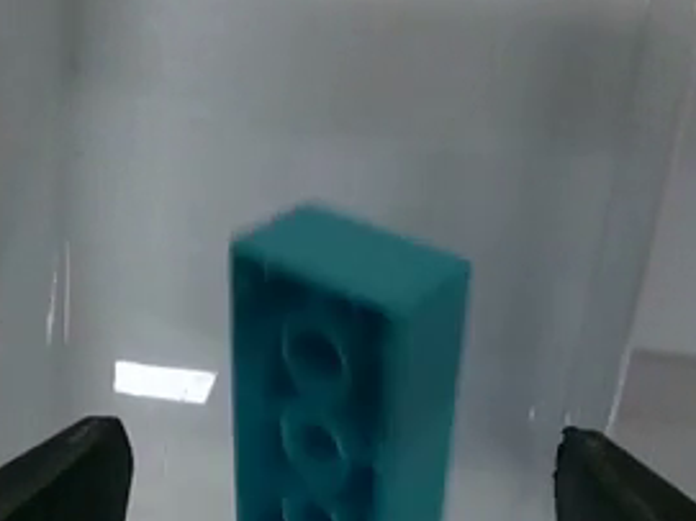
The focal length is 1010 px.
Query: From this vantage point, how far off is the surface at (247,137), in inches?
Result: around 7.9 inches
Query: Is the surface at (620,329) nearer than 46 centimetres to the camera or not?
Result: yes
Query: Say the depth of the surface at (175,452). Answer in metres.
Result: around 0.226 metres
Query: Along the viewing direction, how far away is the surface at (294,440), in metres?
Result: around 0.162 metres
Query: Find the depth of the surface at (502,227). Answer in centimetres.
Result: around 20.1 centimetres
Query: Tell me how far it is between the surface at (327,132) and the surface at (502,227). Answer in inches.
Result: around 1.5 inches
